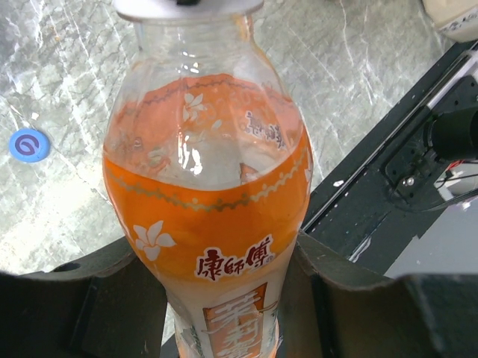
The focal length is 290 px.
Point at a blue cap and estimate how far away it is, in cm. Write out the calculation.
Pixel: (28, 145)
Opposite edges: (29, 129), (29, 162)
Span in pixels = 162 - 129 = 33 px
Actual span ~ 3.1 cm
Distance from the camera = focal length * actual span / span in pixels = 290 * 3.1 / 33 = 27.2 cm
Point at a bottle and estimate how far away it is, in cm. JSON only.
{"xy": [208, 164], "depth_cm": 6.3}
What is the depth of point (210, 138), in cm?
6.5
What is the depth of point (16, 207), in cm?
27.3
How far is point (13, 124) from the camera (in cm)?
27.2
